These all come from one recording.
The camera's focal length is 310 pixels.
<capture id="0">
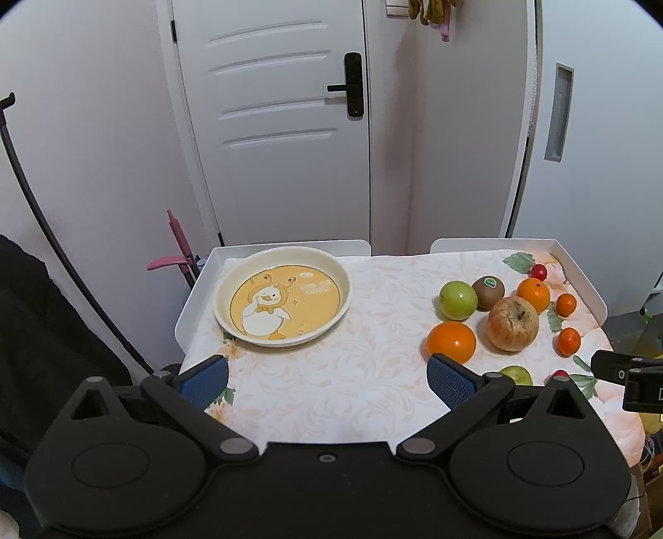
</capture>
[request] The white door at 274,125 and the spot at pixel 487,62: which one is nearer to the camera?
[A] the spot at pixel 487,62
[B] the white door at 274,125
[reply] [A]
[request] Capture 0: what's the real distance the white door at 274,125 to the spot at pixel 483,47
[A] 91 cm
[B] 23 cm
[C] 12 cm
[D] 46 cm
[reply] [A]
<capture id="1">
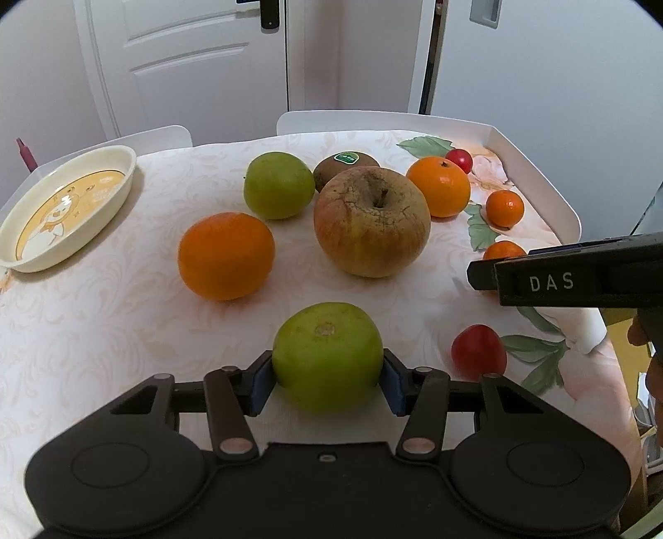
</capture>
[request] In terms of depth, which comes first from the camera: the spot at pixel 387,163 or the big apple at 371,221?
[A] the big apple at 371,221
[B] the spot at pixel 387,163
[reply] [A]
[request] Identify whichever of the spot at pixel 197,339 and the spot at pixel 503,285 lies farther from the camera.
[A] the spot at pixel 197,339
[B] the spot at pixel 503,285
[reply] [A]
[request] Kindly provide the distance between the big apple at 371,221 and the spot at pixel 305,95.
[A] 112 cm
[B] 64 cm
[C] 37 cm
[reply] [A]
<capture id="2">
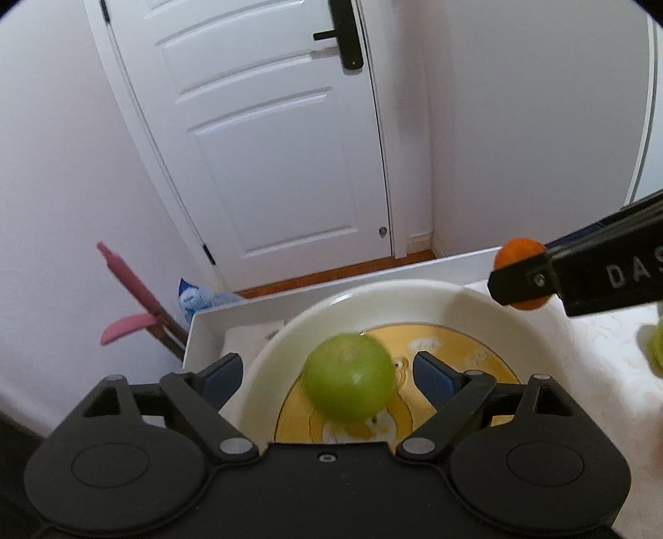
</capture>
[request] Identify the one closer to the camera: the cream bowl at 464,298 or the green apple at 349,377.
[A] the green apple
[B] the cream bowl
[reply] [A]
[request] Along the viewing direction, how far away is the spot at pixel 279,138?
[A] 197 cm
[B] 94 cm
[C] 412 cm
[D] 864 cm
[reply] [B]
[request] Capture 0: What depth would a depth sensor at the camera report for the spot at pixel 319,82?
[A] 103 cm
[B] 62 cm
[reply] [A]
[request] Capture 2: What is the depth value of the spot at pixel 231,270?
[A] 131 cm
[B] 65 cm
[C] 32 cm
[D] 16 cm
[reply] [A]
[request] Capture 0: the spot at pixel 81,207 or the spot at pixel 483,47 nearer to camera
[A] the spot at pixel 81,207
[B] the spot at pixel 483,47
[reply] [B]
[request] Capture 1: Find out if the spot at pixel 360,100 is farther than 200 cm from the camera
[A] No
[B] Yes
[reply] [A]
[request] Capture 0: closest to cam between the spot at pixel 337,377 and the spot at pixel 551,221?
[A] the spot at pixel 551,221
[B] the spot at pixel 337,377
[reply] [B]
